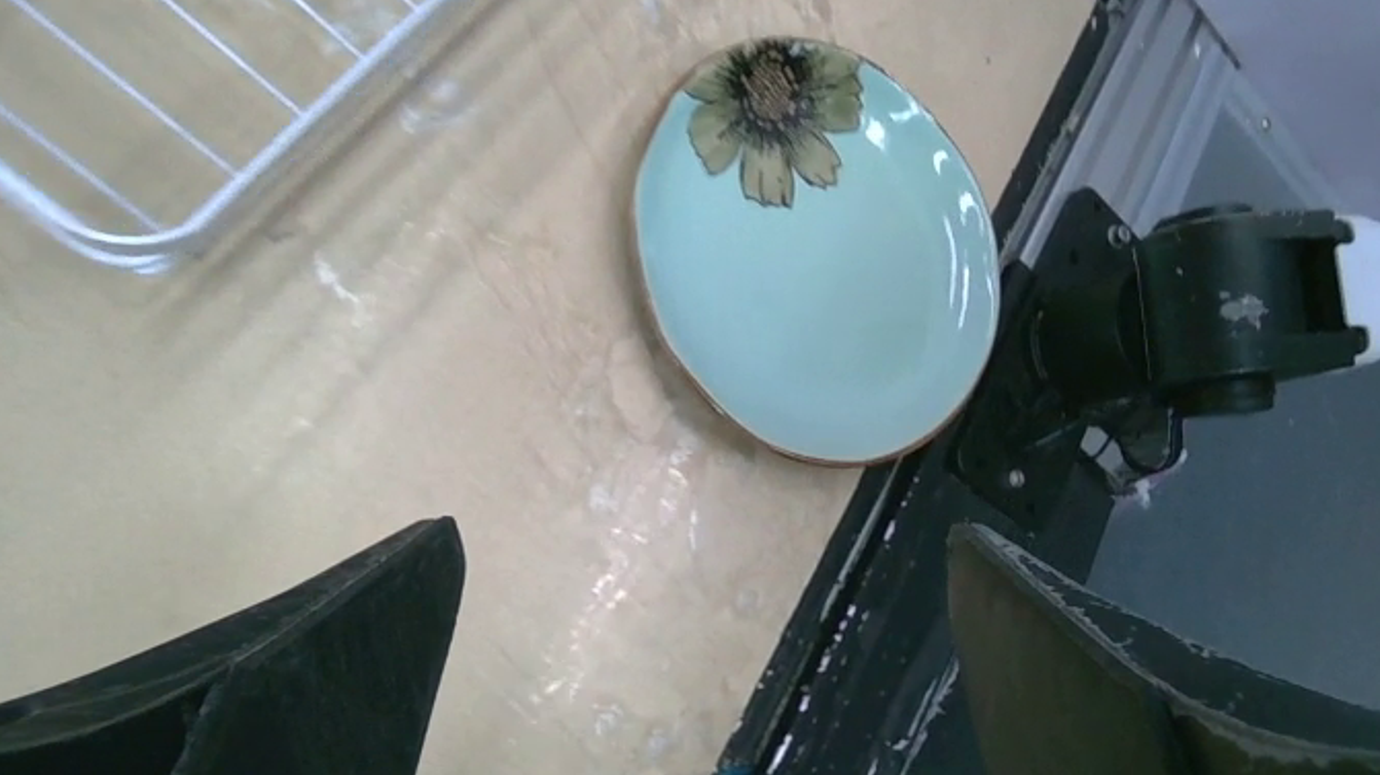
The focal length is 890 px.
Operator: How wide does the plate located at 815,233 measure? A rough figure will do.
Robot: ~8 inches
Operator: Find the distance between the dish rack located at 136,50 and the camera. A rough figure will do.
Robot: ~12 inches
